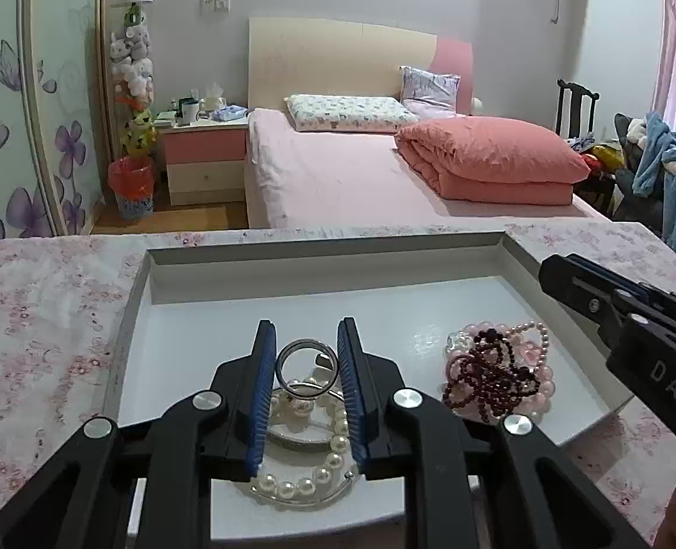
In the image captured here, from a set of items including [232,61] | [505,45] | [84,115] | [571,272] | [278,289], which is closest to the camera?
[571,272]

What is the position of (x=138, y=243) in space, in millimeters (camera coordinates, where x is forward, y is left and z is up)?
(314, 193, 27)

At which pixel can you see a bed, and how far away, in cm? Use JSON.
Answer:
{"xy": [367, 163], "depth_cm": 140.1}

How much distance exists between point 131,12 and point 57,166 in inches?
36.74

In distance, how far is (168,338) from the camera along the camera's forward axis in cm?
22.9

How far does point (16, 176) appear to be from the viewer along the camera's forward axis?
2.901 ft

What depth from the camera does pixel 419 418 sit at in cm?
7.5

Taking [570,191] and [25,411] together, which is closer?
[25,411]

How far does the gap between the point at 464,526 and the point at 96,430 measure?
0.075 m

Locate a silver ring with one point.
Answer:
(307, 368)

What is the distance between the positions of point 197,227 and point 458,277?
1639mm

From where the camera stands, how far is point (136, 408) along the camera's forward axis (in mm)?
179

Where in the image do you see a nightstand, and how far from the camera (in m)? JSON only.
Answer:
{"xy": [205, 151], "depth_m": 1.724}

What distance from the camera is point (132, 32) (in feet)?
4.395

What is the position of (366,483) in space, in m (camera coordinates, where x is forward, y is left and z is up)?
(0.166, -0.016, -0.109)

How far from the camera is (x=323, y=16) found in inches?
68.41

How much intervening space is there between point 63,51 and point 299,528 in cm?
186.1

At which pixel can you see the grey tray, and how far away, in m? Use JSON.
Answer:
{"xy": [326, 252], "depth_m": 0.294}

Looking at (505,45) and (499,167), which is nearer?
(499,167)

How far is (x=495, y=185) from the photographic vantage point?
3.889ft

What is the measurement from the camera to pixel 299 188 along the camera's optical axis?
1154 millimetres
